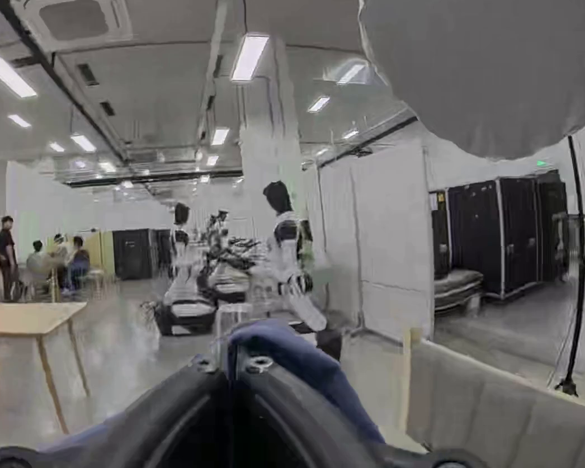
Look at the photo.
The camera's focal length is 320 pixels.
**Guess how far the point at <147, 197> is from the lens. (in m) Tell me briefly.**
Maybe 7.53 m.

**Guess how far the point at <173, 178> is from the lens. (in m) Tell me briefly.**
Maybe 7.67 m.

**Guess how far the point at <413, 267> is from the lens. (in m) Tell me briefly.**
Maybe 2.58 m.

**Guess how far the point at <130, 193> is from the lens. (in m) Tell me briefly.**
Maybe 7.40 m.

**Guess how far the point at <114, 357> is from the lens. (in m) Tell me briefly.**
Maybe 2.75 m.

